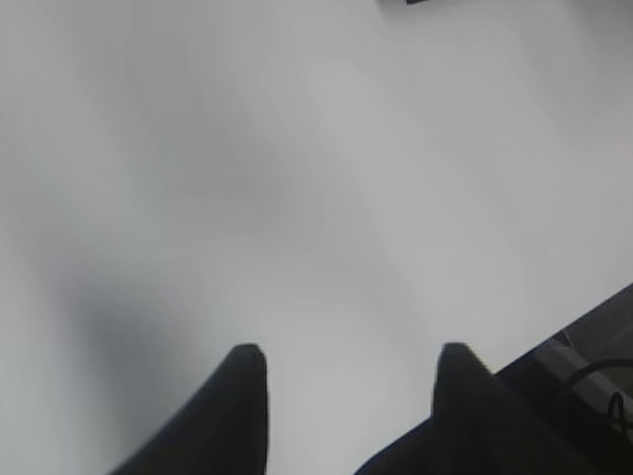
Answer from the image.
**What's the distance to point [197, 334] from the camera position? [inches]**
Roughly 12.8 in.

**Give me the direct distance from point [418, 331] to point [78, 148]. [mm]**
Roughly 184 mm.

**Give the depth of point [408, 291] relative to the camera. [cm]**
Roughly 34.7 cm.

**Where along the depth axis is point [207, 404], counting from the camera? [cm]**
Roughly 9.8 cm.

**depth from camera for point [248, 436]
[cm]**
Roughly 10.3 cm.

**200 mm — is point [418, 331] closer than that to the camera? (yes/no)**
No.

